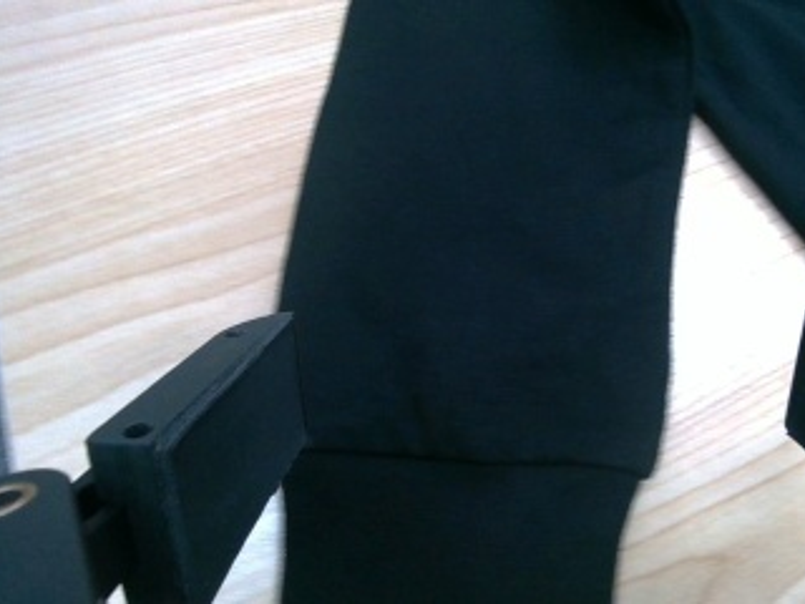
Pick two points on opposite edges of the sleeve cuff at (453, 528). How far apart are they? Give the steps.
Actual size ≈ 7.7 cm
Edge pixels: (288, 528), (620, 528)
Size in pixels = 620 - 288 = 332 px
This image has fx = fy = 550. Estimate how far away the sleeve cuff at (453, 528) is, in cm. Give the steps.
Depth = focal length · actual size / size in pixels = 550 · 7.7 / 332 = 12.8 cm
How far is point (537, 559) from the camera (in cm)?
12.5
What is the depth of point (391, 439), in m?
0.13
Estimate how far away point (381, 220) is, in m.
0.16
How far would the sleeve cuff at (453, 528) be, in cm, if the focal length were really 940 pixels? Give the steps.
Depth = focal length · actual size / size in pixels = 940 · 7.7 / 332 = 21.8 cm
